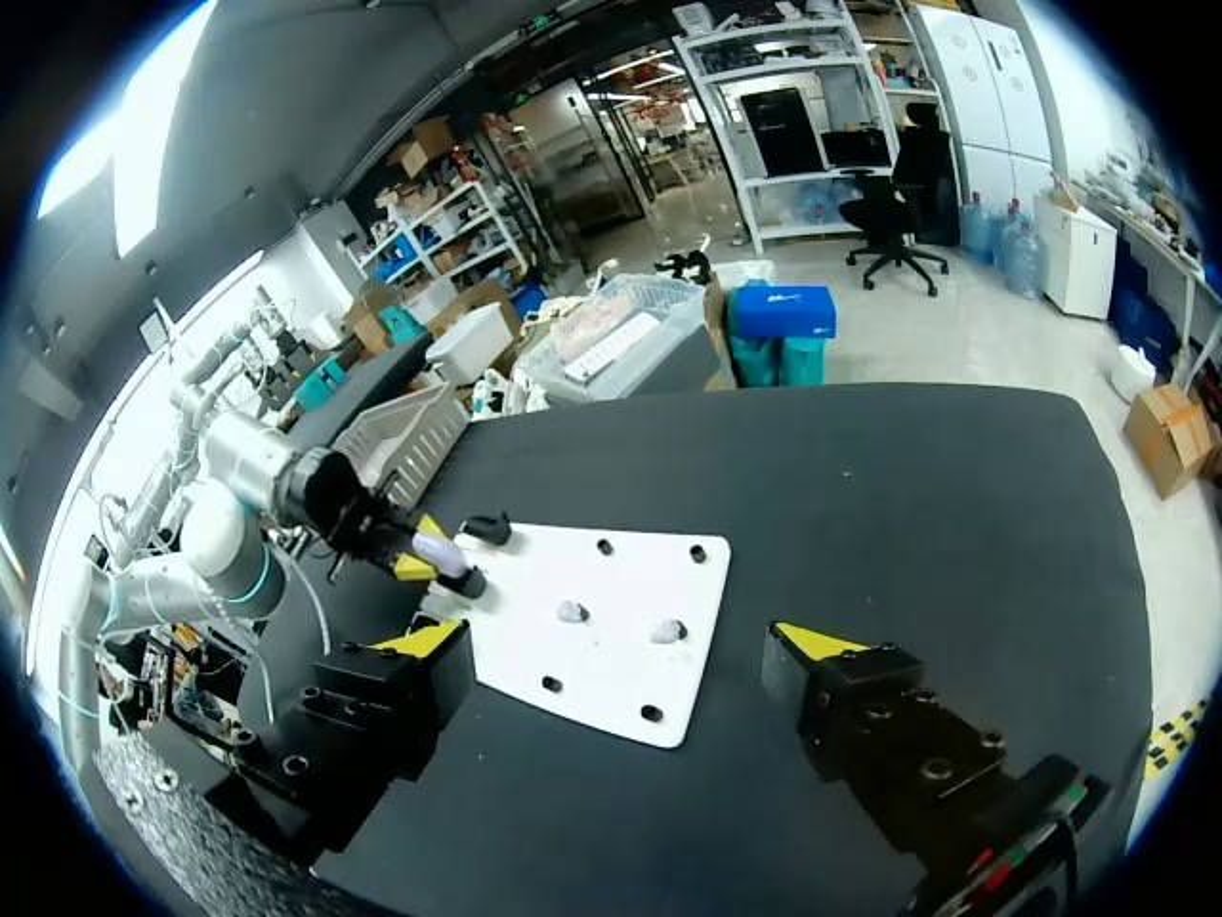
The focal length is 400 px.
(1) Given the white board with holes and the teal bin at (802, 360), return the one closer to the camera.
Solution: the white board with holes
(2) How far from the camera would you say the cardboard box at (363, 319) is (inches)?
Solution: about 111.8 inches
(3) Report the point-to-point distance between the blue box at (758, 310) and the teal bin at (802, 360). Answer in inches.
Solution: about 8.2 inches
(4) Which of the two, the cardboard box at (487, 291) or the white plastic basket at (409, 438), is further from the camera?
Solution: the cardboard box
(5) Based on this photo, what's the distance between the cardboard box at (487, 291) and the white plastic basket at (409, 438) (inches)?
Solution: about 104.0 inches
